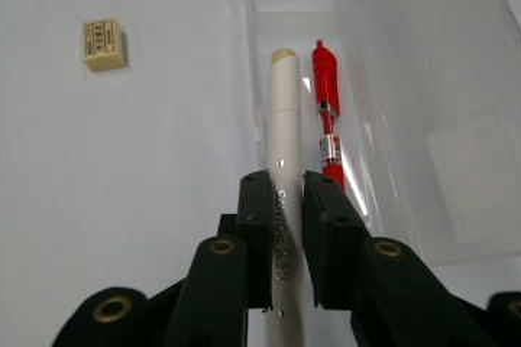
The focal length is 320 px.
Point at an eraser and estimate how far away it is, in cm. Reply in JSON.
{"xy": [102, 45], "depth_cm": 20.3}
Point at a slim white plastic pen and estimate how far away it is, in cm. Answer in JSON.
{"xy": [282, 139], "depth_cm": 9.6}
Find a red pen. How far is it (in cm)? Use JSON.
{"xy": [323, 60], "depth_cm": 20.8}
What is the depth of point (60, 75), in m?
0.210
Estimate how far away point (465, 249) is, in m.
0.135
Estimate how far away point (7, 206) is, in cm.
17.7
